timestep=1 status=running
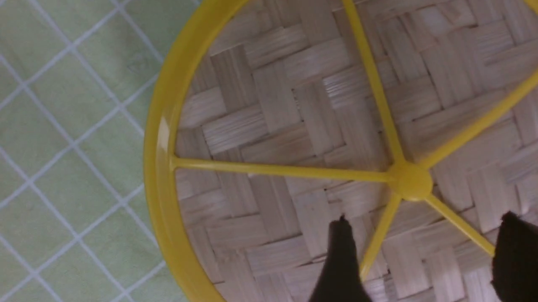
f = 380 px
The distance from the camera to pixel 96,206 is 22.7 centimeters.
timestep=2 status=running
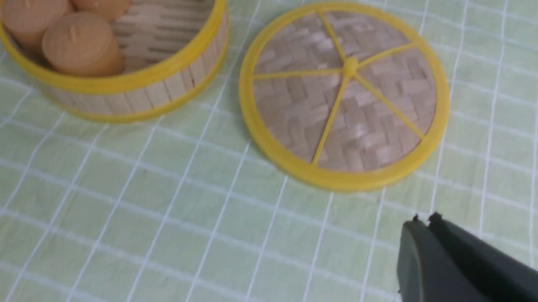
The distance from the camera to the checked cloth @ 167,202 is 37.5 centimeters.
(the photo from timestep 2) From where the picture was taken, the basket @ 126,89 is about 35.3 centimeters away.
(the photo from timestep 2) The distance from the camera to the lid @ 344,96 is 39.3 centimeters.
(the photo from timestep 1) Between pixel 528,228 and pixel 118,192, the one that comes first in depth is pixel 528,228.
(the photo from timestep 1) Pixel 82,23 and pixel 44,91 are 4.6 centimeters apart.
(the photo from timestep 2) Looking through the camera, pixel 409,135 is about 38.5 centimeters away.
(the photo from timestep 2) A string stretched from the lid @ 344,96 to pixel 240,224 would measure 16.8 centimeters.
